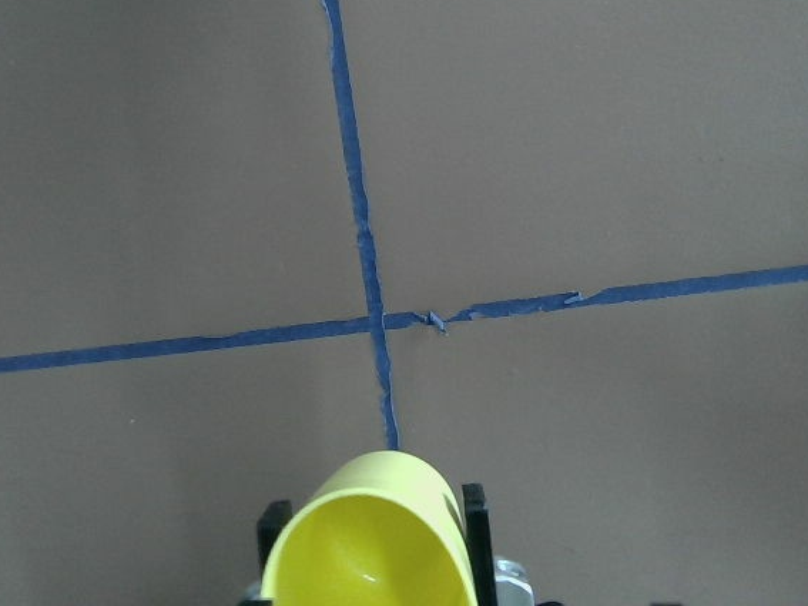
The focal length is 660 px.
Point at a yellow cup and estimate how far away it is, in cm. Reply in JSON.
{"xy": [375, 541], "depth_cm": 22.5}
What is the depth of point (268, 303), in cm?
41.0
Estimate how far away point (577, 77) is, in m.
0.383
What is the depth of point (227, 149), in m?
0.396
